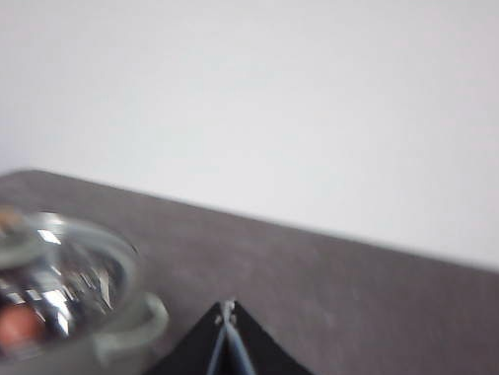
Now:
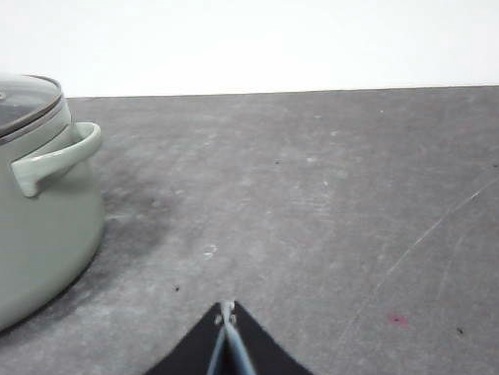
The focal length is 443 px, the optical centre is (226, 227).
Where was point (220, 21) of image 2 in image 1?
[272, 161]
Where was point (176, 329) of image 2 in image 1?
out of view
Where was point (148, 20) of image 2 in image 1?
[210, 146]
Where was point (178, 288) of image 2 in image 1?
out of view
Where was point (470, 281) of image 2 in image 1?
out of view
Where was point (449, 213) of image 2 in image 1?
out of view
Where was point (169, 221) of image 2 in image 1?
hidden
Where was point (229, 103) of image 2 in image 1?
[267, 231]
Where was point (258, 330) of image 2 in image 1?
on the gripper
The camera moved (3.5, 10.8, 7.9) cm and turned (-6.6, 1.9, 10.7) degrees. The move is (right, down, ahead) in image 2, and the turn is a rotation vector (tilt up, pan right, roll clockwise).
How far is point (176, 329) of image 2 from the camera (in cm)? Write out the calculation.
In image 1: out of view, so can't triangulate
Depth by eye ≈ 30.9 cm
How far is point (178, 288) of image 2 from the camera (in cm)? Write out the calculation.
In image 1: out of view, so can't triangulate
Depth by eye ≈ 34.7 cm
